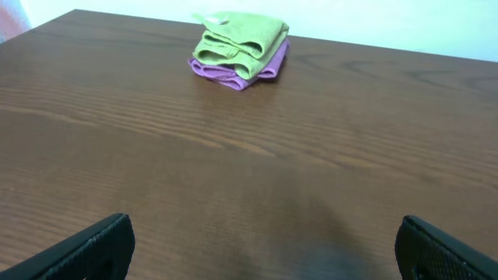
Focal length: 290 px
- If the gripper moves 50 cm in the direction it points, is it still short of the purple cloth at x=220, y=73, or not? True or false?
= false
- how much left or right till im lined up with the purple cloth
Answer in cm. A rough figure will do. Number only. Count left as positive.
= 6
